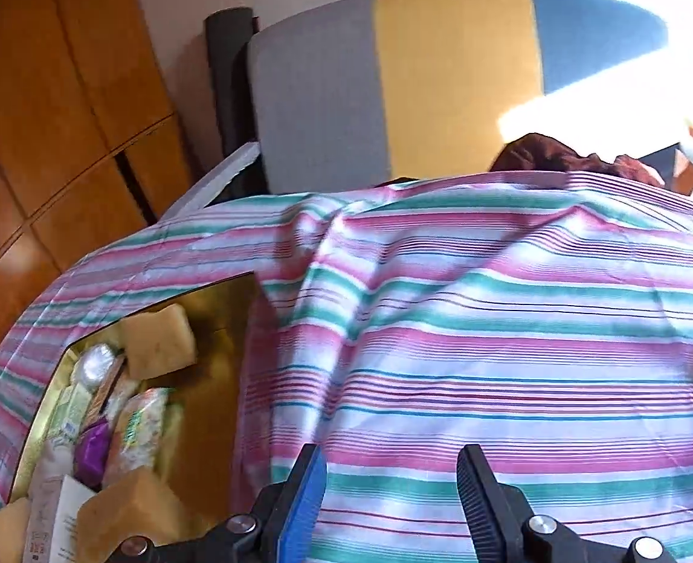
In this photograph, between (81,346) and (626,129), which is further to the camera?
(626,129)

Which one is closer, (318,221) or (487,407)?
(487,407)

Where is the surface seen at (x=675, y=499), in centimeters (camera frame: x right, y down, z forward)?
(20.0, 12.2, 12.8)

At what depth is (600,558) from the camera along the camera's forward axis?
4.9 centimetres

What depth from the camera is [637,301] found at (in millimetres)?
257

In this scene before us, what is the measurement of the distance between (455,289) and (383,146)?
0.71 m

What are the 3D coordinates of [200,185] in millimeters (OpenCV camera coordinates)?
(-355, -243, 839)

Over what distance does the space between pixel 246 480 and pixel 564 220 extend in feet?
1.19

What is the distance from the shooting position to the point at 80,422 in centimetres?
29.6

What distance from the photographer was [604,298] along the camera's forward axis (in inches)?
10.55

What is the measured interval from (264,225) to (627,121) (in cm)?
85.3

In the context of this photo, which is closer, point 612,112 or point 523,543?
point 523,543

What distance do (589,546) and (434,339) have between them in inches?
8.62

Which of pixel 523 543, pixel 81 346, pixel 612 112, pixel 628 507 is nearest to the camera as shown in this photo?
pixel 523 543

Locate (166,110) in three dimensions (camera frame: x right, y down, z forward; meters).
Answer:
(-0.714, -0.703, 1.237)

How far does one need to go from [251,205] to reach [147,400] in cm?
33.7

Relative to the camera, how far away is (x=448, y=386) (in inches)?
9.33

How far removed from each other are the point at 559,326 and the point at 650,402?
96 millimetres

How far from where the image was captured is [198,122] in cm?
130.9

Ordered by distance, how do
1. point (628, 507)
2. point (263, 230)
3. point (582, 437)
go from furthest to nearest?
point (263, 230), point (582, 437), point (628, 507)

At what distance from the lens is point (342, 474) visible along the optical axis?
204mm

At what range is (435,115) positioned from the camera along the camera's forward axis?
825mm

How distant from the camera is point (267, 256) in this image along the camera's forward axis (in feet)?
1.42
